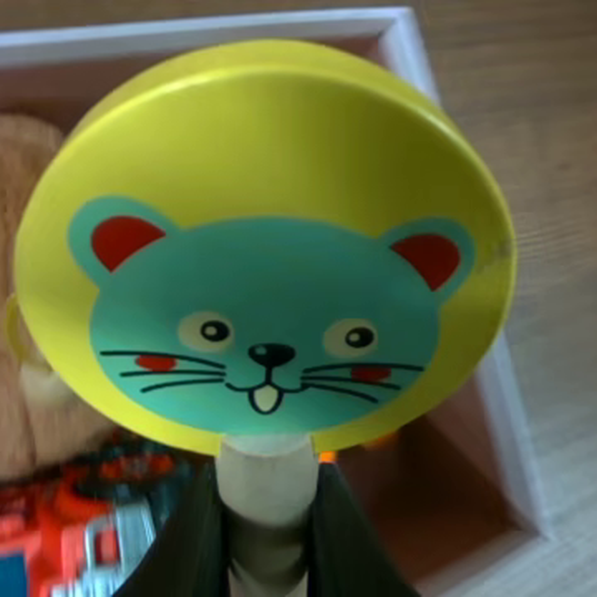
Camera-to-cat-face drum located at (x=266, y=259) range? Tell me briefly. Around 68 mm.
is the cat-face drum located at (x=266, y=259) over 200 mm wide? nope
